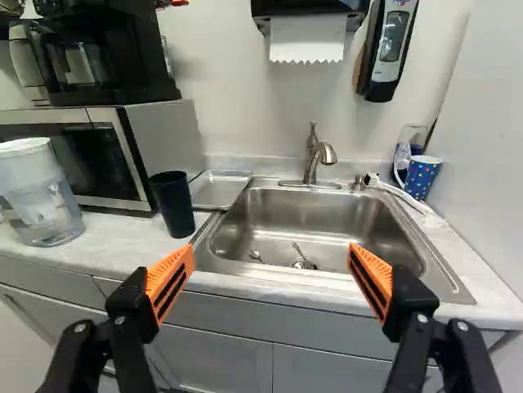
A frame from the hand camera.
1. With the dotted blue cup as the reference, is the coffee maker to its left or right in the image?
left
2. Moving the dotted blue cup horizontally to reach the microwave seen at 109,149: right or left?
left
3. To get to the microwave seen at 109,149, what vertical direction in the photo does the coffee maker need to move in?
down
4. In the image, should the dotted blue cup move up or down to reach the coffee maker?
up
